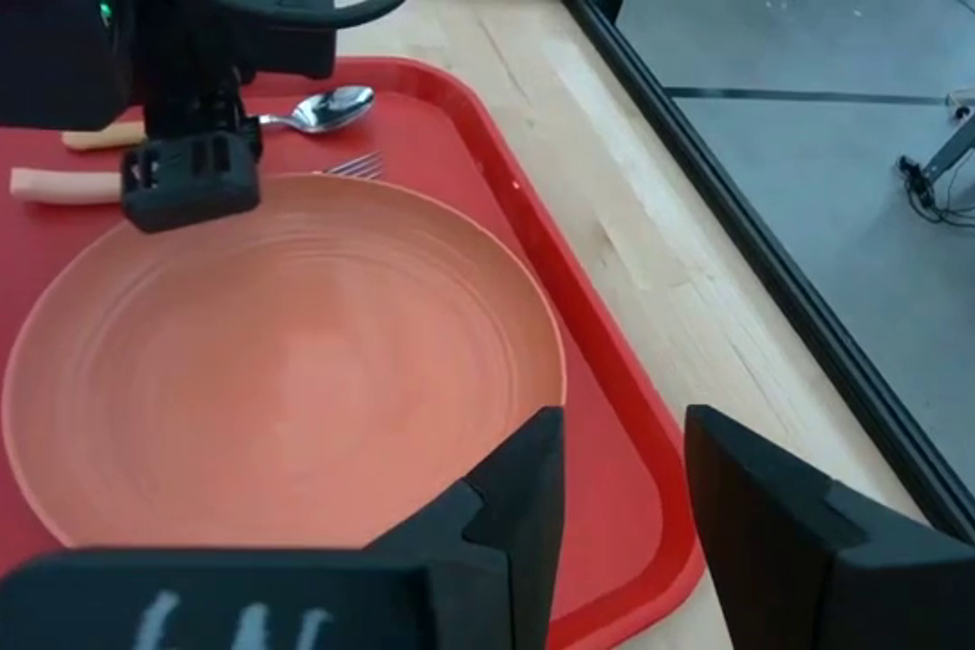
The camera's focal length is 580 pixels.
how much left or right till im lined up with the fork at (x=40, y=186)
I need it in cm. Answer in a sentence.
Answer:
Compared with the fingertips, the fork at (x=40, y=186) sits off to the side by 29.9 centimetres to the left.
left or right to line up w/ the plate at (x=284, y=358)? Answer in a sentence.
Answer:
The side of the gripper that the plate at (x=284, y=358) is on is the left.
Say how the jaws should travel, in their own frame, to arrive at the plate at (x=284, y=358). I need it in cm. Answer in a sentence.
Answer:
In the gripper's frame, the offset from the fingertips to the plate at (x=284, y=358) is 15.9 centimetres to the left, 6.6 centimetres down and 18.3 centimetres forward.
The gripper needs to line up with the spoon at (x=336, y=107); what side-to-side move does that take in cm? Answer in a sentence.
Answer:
The lateral move that lines the hand up with the spoon at (x=336, y=107) is 17.7 centimetres to the left.
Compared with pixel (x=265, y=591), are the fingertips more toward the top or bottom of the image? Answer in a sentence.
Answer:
The fingertips are nearer the top of the image than pixel (x=265, y=591).
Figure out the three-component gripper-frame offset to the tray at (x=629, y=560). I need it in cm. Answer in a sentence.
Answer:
From the current fingertip position, the tray at (x=629, y=560) is reached by moving 2.2 centimetres to the right, 16.2 centimetres down and 14.2 centimetres forward.
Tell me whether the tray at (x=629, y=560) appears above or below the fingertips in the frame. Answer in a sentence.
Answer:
The tray at (x=629, y=560) appears below the fingertips in the frame.
